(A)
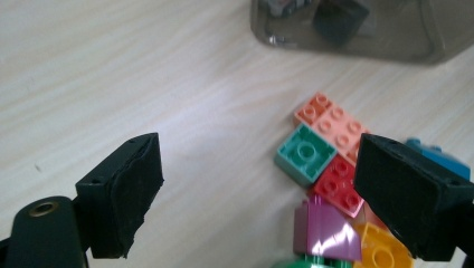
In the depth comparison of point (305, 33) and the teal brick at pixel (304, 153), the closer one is the teal brick at pixel (304, 153).
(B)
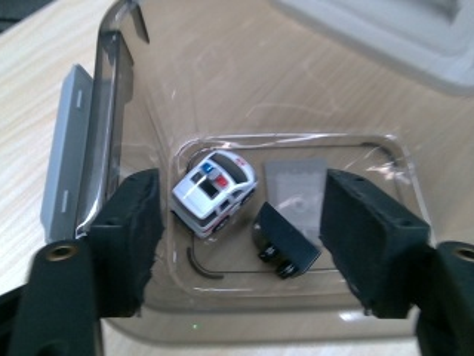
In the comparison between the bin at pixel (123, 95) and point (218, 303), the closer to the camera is the bin at pixel (123, 95).
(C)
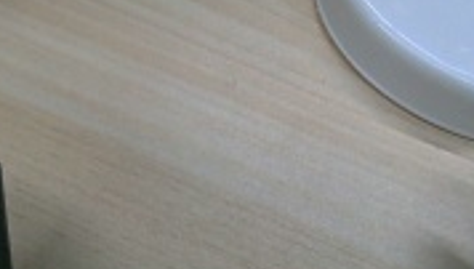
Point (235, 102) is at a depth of five inches.
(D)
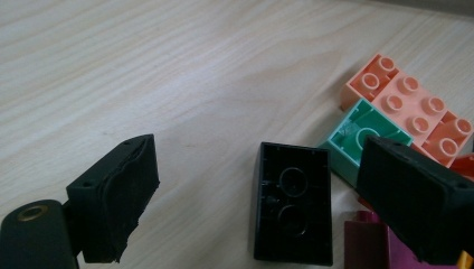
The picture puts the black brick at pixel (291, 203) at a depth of four inches.
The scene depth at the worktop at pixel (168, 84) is five inches.
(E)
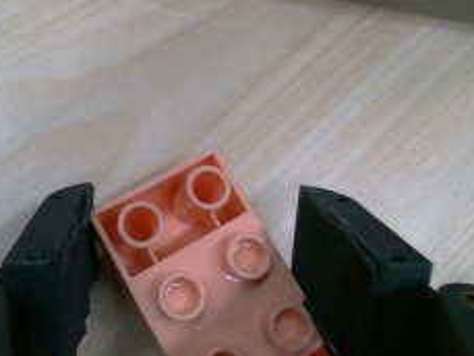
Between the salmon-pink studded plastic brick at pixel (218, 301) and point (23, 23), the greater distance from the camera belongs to point (23, 23).
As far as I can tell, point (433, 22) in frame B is thirteen inches from the camera.
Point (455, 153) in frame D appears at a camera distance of five inches.
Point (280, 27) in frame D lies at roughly six inches from the camera.
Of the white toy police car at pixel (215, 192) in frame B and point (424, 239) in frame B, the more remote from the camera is the white toy police car at pixel (215, 192) in frame B.
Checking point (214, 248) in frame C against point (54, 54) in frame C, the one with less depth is point (214, 248) in frame C.
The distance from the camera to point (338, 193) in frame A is six inches.
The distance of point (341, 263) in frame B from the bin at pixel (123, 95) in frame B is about five inches.
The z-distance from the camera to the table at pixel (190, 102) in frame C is five inches.
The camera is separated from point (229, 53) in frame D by six inches.
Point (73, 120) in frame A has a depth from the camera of eight inches.
